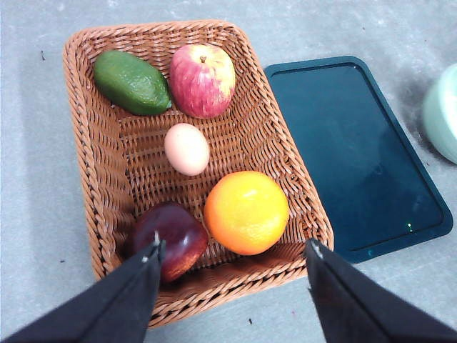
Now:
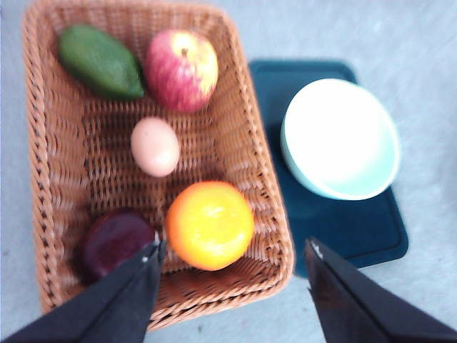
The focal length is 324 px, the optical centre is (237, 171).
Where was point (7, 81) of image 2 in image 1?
[52, 111]
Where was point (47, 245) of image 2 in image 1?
[100, 237]
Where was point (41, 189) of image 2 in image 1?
[91, 189]
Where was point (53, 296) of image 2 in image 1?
hidden
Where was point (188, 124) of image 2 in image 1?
[214, 129]
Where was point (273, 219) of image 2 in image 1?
[307, 198]
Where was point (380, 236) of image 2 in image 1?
[421, 215]
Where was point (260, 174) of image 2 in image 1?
[288, 159]
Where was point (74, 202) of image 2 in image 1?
[120, 206]
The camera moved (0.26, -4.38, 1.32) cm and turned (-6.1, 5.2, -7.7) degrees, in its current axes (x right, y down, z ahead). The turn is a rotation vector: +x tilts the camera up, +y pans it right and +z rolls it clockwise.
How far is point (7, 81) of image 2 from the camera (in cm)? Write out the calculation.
Same point in image 1: (52, 111)
Lens distortion: small
Without the rotation = (52, 111) rotated by (6.1, -5.2, 7.7) degrees = (17, 41)
Disparity in y = 41 - 81 = -40 px
Pixels from centre = 41 - 171 = -130 px
Depth = (focal length × move down - pixels from centre × move ahead) / disparity = (324 × (-4.38) - (-130) × 1.32) / (-40) = (-1419.12 - (-171.6)) / (-40) = -1247.52 / (-40) = 31.2 cm
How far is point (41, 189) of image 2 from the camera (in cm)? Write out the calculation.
Same point in image 1: (91, 189)
Lens distortion: small
Without the rotation = (91, 189) rotated by (6.1, -5.2, 7.7) degrees = (55, 132)
Disparity in y = 132 - 189 = -57 px
Pixels from centre = 132 - 171 = -39 px
Depth = (focal length × move down - pixels from centre × move ahead) / disparity = (324 × (-4.38) - (-39) × 1.32) / (-57) = (-1419.12 - (-51.48)) / (-57) = -1367.64 / (-57) = 24.0 cm
